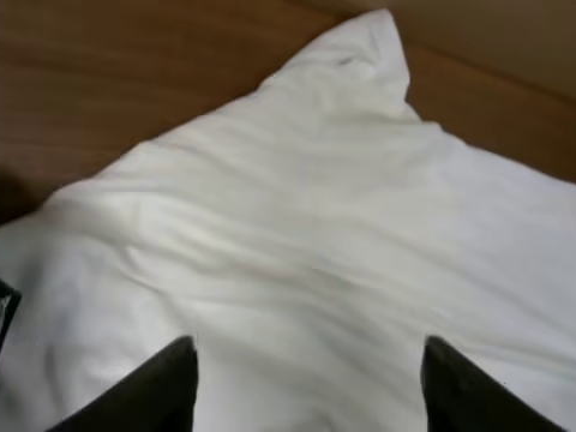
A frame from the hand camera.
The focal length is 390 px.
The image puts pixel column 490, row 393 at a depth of 2.5in.
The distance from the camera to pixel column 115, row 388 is 2.7in.
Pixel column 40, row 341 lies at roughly 8.2in from the camera.
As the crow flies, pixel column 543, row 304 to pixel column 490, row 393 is 15.1in.
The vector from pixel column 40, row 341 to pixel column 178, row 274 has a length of 3.0in.
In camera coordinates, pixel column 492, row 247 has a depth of 14.1in.
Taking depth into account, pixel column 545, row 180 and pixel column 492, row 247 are 5.0in apart.
